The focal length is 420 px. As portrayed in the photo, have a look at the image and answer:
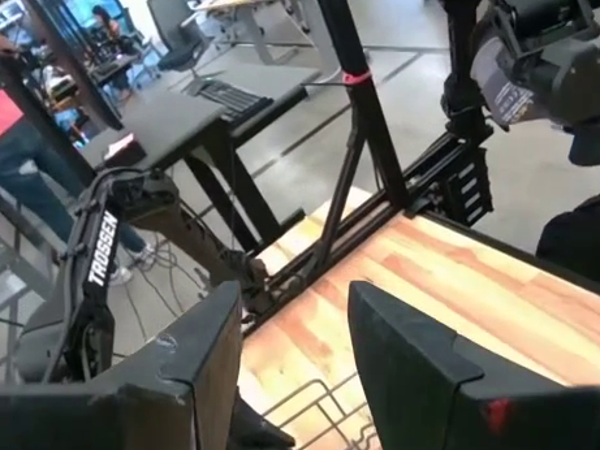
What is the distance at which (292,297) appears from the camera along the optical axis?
2.777ft

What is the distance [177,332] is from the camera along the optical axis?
0.073 meters

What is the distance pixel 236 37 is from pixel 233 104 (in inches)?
166.85

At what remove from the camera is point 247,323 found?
0.834m

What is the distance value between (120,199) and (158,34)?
15.846ft

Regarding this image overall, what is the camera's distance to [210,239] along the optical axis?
0.654m

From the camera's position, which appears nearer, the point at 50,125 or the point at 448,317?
the point at 448,317

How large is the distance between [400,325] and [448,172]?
92.7cm

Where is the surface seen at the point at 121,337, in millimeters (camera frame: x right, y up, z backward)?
(-991, -625, -2246)

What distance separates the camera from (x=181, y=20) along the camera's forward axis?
4610mm

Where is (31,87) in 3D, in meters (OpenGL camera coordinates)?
(-0.676, 0.347, -1.000)

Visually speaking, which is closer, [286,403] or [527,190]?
[286,403]

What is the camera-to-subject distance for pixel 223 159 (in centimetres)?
128.4

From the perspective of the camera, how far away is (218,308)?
8.5cm

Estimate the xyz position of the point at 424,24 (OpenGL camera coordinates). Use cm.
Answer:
(109.7, 178.5, -384.5)

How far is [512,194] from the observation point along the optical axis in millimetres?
1933

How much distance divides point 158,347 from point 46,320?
367 millimetres

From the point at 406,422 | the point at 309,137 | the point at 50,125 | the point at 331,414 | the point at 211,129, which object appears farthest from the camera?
the point at 309,137

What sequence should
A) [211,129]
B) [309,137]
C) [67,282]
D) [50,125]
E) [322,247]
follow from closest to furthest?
[67,282], [322,247], [50,125], [211,129], [309,137]

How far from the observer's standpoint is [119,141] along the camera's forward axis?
1.203m

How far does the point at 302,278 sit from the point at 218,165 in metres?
0.579

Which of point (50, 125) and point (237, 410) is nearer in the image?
point (237, 410)

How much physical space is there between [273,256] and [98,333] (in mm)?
620
